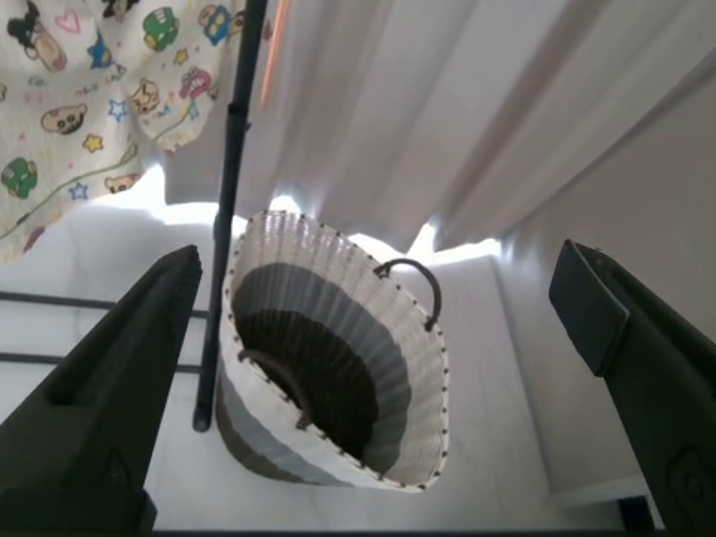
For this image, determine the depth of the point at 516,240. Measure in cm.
It's about 148.9cm away.
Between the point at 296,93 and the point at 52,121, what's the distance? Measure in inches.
Looks like 23.6in.
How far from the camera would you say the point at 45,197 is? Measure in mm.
That's 554mm.
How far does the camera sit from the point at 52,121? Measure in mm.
The camera is 511mm from the point at 52,121.
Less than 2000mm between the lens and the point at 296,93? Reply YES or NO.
YES.
